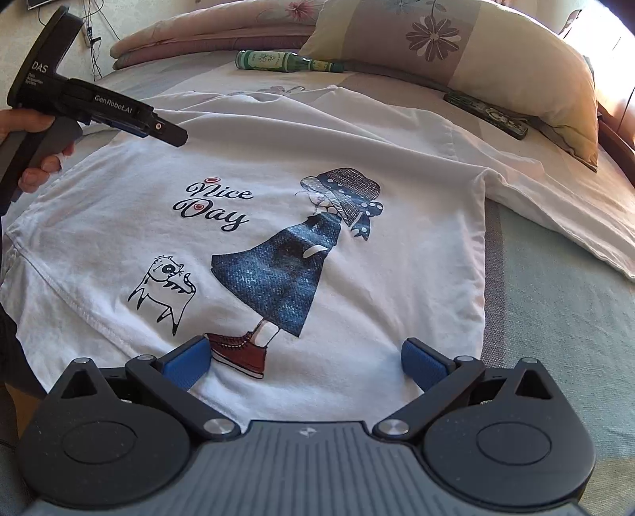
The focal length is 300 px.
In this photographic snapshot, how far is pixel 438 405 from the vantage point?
6.2 centimetres

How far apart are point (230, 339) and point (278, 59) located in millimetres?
617

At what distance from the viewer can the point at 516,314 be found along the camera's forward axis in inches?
6.20

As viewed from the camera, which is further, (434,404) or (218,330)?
(218,330)

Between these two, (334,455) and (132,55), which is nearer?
(334,455)

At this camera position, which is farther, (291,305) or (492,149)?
(492,149)

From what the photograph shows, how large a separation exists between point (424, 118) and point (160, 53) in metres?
1.204

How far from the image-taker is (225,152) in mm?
277

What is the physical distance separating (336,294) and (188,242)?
0.354 ft

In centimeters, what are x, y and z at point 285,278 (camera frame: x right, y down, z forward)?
(-1.3, 0.4, 17.4)

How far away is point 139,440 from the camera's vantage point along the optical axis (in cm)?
4.5

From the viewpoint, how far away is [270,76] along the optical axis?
502 mm

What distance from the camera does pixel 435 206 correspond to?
222mm

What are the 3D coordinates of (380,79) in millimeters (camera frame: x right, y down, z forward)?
(146, -389, 491)

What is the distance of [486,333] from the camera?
15.1 cm

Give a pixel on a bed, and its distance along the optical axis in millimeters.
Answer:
[555, 318], 152 millimeters

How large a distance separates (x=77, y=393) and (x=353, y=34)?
688 millimetres

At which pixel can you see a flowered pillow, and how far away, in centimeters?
(476, 52), 37.2 centimeters

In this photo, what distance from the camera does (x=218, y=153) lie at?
27.9cm

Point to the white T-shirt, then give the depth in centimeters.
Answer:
(278,159), 26.2 centimeters
